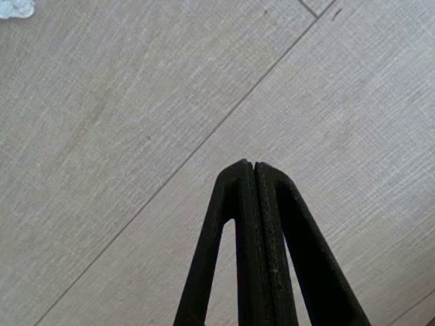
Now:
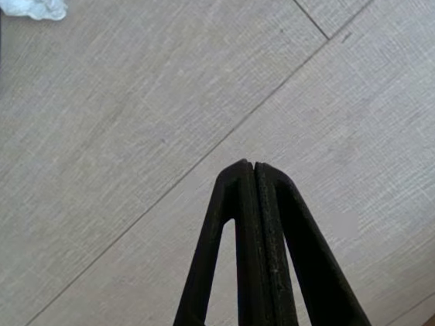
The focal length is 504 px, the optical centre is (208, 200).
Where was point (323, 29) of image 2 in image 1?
[311, 7]
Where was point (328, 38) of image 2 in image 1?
[317, 16]
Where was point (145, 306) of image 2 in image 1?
[145, 309]
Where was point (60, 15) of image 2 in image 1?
[28, 12]
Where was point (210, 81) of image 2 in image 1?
[194, 71]
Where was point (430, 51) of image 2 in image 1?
[429, 23]
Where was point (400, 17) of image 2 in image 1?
out of view
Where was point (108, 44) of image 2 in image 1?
[82, 39]
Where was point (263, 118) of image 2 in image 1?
[253, 107]
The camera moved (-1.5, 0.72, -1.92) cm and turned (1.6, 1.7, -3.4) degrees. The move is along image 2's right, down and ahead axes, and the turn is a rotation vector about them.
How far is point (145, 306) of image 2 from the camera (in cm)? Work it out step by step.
Match in image 1: (145, 309)
Lens distortion: small
Without the rotation = (145, 309) rotated by (-1.6, -1.7, 3.4) degrees = (122, 320)
Shift in x = 122 - 145 = -23 px
Pixels from centre = 122 - 208 = -86 px
Depth = (focal length × move right - pixels from centre × move ahead) / shift = (504 × (-1.5) - (-86) × (-1.92)) / (-23) = (-756 - 165.12) / (-23) = -921.12 / (-23) = 40.0 cm
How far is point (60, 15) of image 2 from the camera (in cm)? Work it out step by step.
Match in image 1: (28, 12)
Lens distortion: small
Without the rotation = (28, 12) rotated by (-1.6, -1.7, 3.4) degrees = (24, 15)
Shift in x = 24 - 60 = -36 px
Pixels from centre = 24 - 208 = -184 px
Depth = (focal length × move right - pixels from centre × move ahead) / shift = (504 × (-1.5) - (-184) × (-1.92)) / (-36) = (-756 - 353.28) / (-36) = -1109.28 / (-36) = 30.8 cm
